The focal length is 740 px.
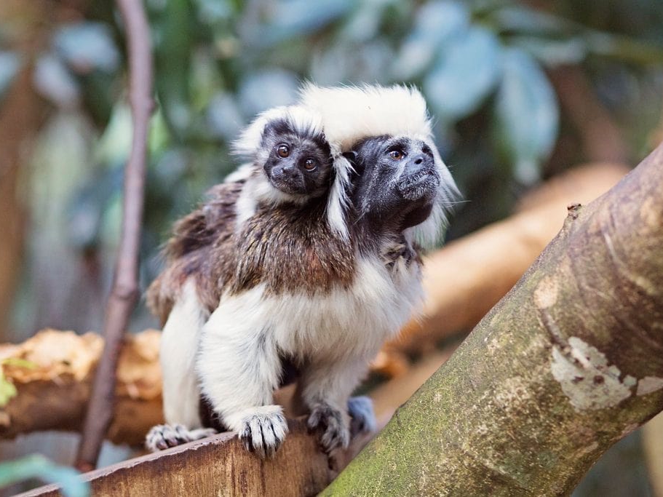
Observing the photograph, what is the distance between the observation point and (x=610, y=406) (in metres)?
1.15

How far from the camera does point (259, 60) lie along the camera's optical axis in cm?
374

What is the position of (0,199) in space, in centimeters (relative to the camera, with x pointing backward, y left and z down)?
(-408, 184, -27)

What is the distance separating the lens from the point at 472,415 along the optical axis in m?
1.26

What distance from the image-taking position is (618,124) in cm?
471

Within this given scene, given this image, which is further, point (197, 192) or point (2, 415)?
point (197, 192)

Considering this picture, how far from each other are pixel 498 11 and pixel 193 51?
4.70ft

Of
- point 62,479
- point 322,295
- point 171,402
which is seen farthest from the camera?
point 171,402

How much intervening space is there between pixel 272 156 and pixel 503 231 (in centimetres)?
176

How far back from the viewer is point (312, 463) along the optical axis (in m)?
1.77

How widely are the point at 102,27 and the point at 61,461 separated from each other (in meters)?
2.56

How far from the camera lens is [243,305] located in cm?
180

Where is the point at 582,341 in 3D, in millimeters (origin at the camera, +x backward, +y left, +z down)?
(-1121, -377, 140)

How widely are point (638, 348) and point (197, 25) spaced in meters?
2.70

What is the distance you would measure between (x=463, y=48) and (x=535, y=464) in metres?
2.35

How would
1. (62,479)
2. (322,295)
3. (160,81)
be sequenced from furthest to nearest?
(160,81) → (322,295) → (62,479)

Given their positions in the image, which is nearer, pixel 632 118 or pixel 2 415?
pixel 2 415

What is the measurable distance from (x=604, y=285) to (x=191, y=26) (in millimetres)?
2567

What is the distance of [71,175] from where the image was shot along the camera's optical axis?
205 inches

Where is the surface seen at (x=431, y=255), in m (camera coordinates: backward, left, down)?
(-3.04, -0.41, 0.03)

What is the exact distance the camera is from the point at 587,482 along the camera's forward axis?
14.1 feet

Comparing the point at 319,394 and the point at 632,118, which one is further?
the point at 632,118

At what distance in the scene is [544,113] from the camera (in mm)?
3144
